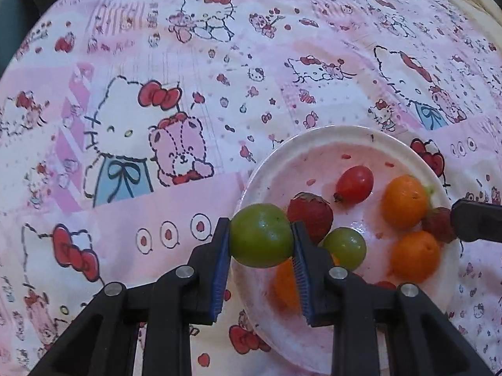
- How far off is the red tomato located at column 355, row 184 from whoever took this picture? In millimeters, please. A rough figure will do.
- 178 mm, roughly.
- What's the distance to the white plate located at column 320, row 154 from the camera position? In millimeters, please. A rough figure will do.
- Roughly 193 mm.
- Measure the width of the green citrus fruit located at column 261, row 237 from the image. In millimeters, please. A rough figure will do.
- roughly 28 mm
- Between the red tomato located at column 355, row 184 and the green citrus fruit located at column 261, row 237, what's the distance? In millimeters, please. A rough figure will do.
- Somewhere around 108 mm.
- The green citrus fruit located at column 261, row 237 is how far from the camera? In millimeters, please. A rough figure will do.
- Approximately 101 mm.
